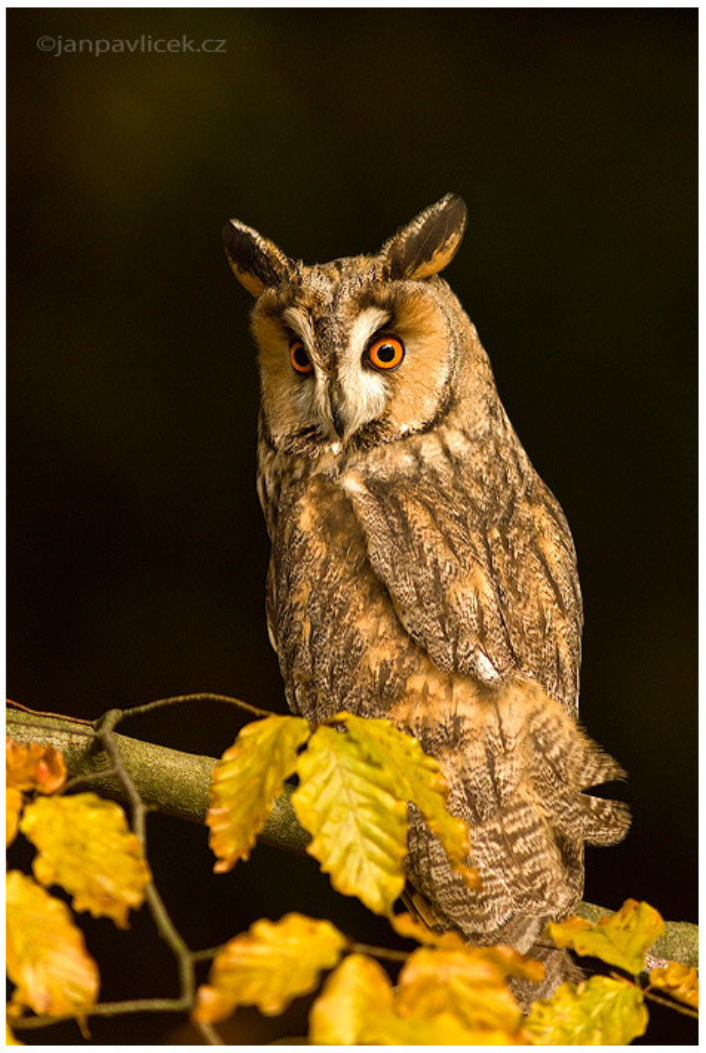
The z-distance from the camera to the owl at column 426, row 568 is 24.7 in.
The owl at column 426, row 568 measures 4.9 in across.
